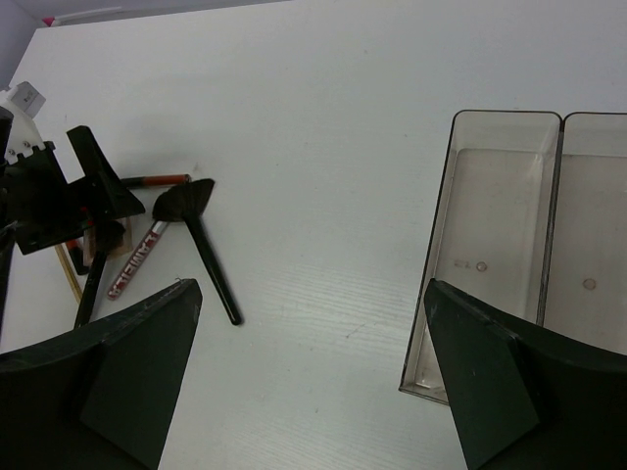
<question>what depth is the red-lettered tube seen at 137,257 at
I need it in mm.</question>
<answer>445 mm.</answer>
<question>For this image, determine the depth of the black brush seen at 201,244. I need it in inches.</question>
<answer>16.4 in.</answer>
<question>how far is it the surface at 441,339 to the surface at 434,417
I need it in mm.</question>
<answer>212 mm.</answer>
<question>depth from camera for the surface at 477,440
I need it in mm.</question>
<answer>100 mm.</answer>
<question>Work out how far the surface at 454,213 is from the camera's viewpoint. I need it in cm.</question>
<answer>34.8 cm.</answer>
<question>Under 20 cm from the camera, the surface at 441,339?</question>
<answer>Yes.</answer>
